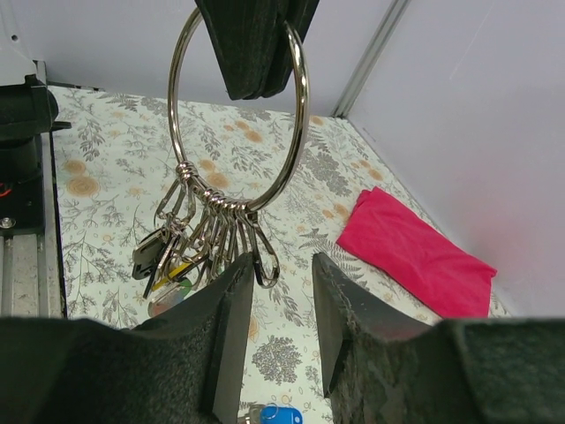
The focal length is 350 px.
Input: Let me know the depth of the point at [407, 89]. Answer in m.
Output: About 0.842 m.
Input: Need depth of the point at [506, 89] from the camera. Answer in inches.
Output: The point at [506, 89] sits about 26.0 in away.
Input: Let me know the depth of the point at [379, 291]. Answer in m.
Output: The camera is 0.558 m from the point at [379, 291].
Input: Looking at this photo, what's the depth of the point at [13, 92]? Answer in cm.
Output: Roughly 34.2 cm from the viewpoint.
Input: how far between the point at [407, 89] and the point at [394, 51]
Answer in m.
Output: The distance is about 0.109 m.
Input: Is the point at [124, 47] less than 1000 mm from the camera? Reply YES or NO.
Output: YES.
